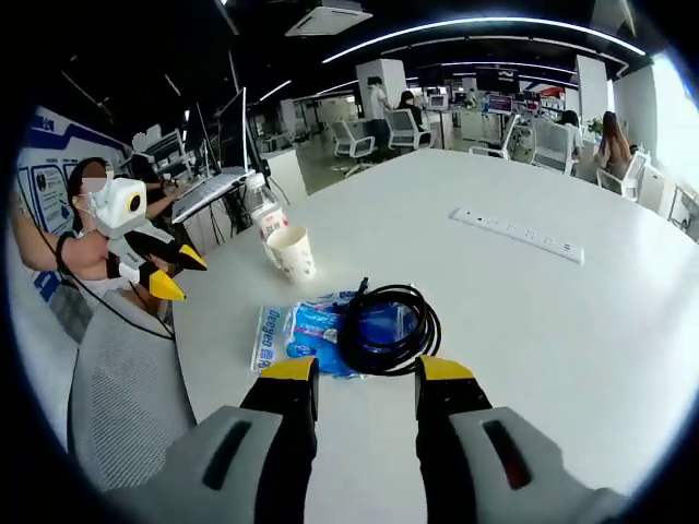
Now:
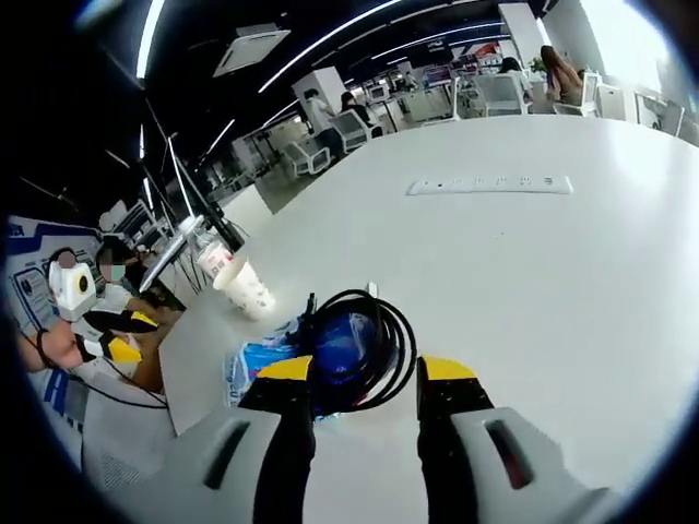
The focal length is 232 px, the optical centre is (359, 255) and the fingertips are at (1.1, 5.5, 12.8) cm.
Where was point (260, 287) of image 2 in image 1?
[310, 257]
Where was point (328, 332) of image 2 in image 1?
[372, 312]
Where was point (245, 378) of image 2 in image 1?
[291, 332]
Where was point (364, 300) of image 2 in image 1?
[412, 296]
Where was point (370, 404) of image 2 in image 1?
[397, 372]
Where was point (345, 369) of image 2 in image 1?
[384, 343]
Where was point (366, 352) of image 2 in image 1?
[407, 334]
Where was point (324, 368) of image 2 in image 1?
[365, 338]
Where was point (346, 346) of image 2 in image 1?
[386, 326]
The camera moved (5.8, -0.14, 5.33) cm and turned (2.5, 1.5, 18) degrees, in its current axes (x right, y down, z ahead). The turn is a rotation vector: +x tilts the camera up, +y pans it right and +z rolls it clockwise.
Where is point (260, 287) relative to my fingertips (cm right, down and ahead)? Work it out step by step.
Same point in image 1: (310, 257)
Lens distortion: too large to triangulate
Depth ~ 29.5 cm
Right of the camera ~ -13.7 cm
Down from the camera ~ 4.4 cm
Offset = (right, down, depth) - fingertips = (-13.7, 4.4, 29.5) - (1.1, 5.5, 12.8) = (-14.8, -1.1, 16.7) cm
Between the fingers? no
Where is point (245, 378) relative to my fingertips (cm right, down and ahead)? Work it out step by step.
Same point in image 1: (291, 332)
Lens distortion: too large to triangulate
Depth ~ 17.5 cm
Right of the camera ~ -10.8 cm
Down from the camera ~ 11.5 cm
Offset = (right, down, depth) - fingertips = (-10.8, 11.5, 17.5) - (1.1, 5.5, 12.8) = (-11.9, 6.0, 4.7) cm
Between the fingers? no
